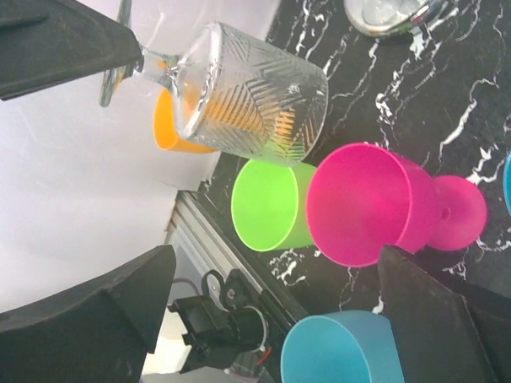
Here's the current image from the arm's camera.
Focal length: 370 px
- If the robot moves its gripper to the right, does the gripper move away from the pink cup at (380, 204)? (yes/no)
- no
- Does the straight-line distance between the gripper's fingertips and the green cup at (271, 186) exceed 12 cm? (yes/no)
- yes
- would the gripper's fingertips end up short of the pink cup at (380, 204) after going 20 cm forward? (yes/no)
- no
